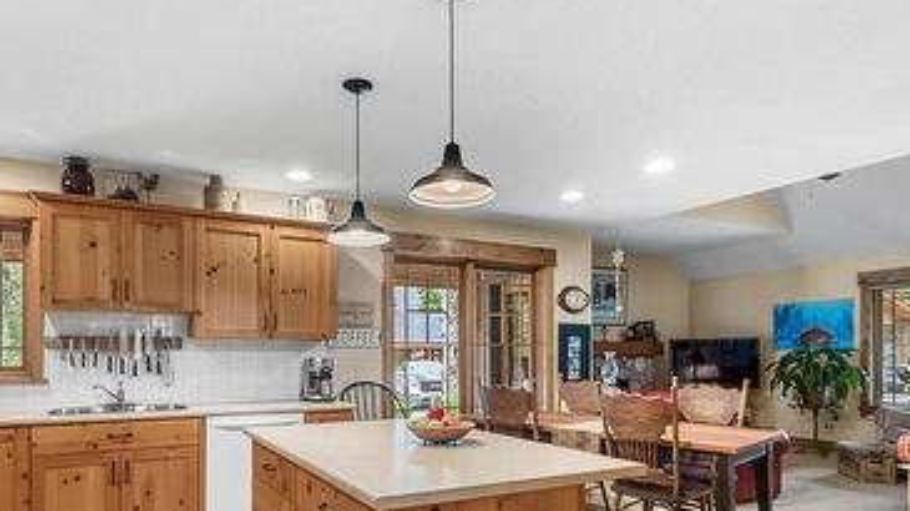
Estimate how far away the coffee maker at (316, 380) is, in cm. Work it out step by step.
Edges: (316, 353), (316, 402)
Actual size ≈ 36.4 cm
Size in the image = 402 − 353 = 49 px
Focal length ≈ 620 px
Depth = focal length × actual size / size in the image = 620 × 36.4 / 49 = 460.6 cm
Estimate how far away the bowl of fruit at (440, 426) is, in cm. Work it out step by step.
Edges: (406, 426), (473, 426)
Actual size ≈ 25.4 cm
Size in the image = 473 − 406 = 67 px
Depth = focal length × actual size / size in the image = 620 × 25.4 / 67 = 235.0 cm
